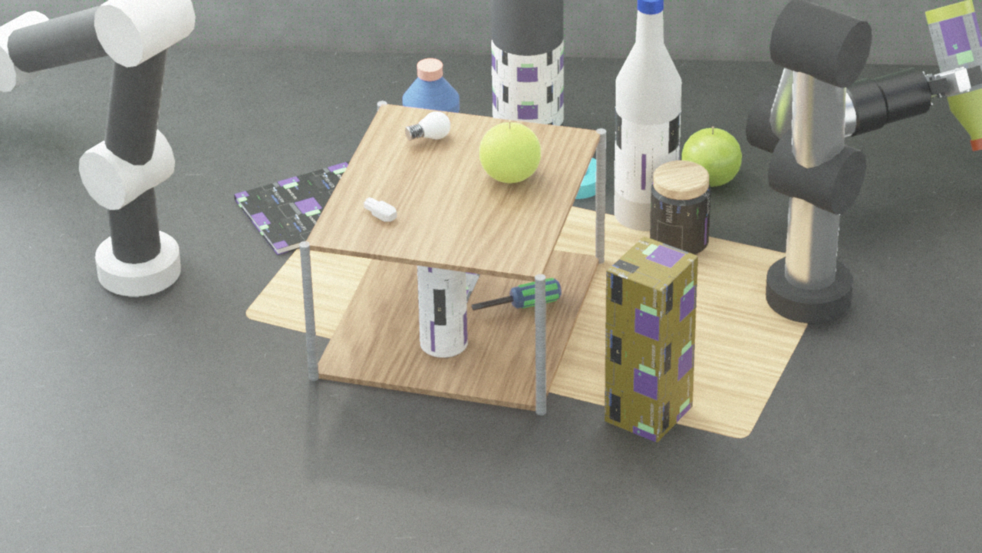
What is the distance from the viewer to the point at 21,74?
3201mm

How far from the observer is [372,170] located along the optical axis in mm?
2901

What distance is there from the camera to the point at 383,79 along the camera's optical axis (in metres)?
3.404

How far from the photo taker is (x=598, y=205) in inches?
118.60

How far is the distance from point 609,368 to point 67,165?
843 millimetres

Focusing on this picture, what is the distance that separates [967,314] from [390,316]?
65.7 cm

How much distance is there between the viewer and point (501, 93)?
3.195 meters

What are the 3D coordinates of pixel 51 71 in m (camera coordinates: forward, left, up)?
(3.436, 0.581, 0.271)

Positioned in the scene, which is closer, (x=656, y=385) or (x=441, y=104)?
(x=656, y=385)

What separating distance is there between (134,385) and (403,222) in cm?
35.7

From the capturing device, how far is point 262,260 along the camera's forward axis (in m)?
3.077

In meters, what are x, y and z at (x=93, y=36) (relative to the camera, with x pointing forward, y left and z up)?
(2.892, 0.442, 0.266)

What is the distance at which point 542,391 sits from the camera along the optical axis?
110.77 inches

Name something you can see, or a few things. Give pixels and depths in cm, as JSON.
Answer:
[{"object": "screwdriver", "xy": [524, 296], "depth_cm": 296.3}, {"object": "can", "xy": [442, 312], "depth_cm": 286.3}]

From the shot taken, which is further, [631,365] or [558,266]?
[558,266]

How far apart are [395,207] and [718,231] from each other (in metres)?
0.463

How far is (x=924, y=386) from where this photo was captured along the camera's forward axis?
2.862 meters

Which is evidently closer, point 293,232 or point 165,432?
point 165,432
